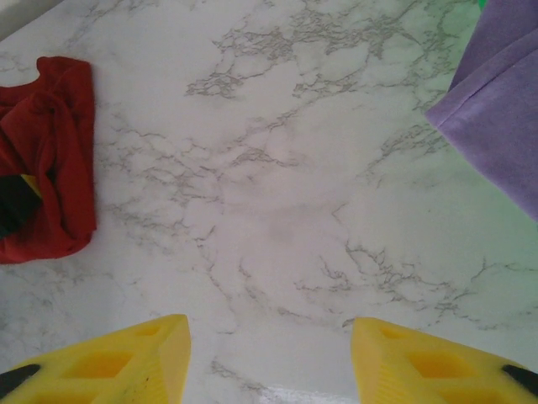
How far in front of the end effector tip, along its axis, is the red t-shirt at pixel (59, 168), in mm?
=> 287 millimetres or so.
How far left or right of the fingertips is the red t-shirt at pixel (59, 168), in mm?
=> It comes to 245 millimetres to the left.
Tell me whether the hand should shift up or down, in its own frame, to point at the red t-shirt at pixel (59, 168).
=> Shift down.
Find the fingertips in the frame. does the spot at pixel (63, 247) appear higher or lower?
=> The spot at pixel (63, 247) is higher in the frame.
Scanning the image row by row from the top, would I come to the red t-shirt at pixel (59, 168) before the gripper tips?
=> Yes.
